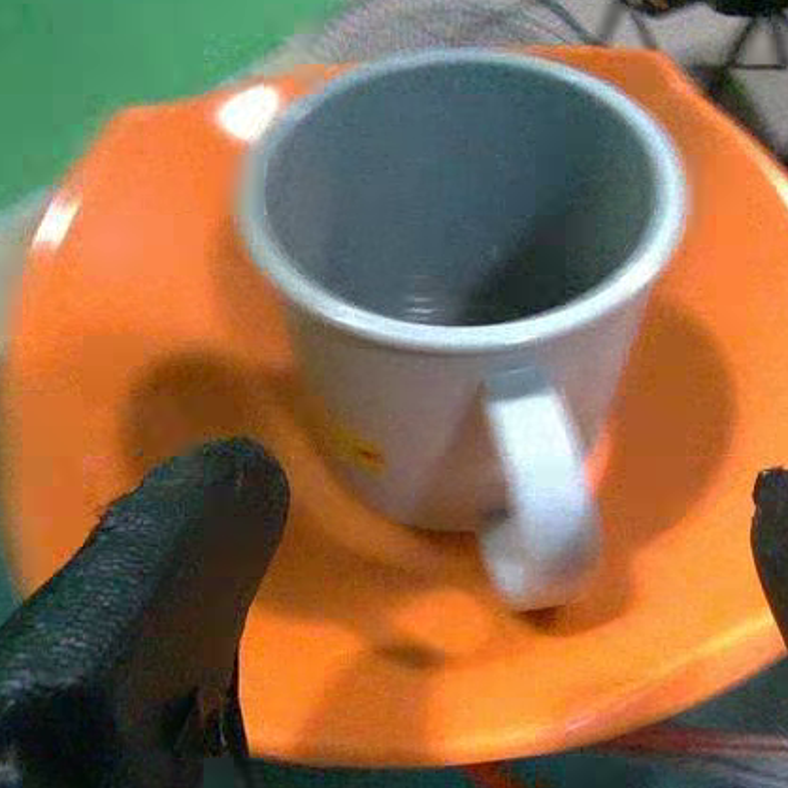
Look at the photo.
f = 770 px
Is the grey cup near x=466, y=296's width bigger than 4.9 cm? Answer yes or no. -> yes
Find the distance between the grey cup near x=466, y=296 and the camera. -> Its depth is about 20.2 cm.
